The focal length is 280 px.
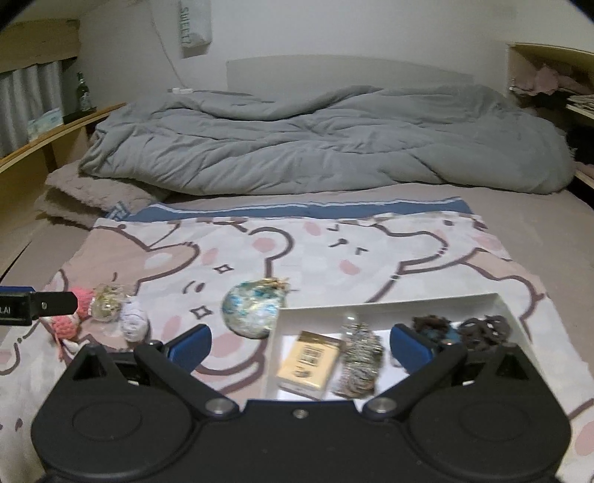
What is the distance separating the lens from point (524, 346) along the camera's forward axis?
25.3 cm

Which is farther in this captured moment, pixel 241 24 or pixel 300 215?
pixel 241 24

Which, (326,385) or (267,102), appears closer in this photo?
(326,385)

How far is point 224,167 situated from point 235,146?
8.1cm

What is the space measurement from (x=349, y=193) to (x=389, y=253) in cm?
29.3

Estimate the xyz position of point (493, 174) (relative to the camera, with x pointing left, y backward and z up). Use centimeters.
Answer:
(-61.6, -71.0, 27.3)

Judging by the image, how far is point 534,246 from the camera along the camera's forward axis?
0.490 metres

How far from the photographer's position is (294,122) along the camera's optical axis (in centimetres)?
90.5

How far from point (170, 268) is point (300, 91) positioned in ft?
3.161

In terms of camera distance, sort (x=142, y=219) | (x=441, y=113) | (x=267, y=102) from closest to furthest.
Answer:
(x=142, y=219) < (x=441, y=113) < (x=267, y=102)

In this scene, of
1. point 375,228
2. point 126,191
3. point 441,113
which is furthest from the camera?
point 441,113

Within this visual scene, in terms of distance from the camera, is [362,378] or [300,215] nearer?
[362,378]

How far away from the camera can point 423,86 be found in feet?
2.940

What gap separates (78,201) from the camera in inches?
24.93

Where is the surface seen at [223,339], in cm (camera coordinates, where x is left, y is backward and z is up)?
(11.0, -36.0, -11.1)

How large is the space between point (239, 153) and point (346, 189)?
0.326 metres

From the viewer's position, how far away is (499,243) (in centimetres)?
47.8

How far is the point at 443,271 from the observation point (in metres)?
0.437

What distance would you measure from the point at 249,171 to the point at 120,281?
44.6cm

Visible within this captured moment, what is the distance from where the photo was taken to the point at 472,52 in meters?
0.876

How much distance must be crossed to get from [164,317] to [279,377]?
221 mm

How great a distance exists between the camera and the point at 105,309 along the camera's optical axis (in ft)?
1.213

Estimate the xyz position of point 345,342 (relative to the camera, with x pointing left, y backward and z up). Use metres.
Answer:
(-0.050, -0.316, -0.100)
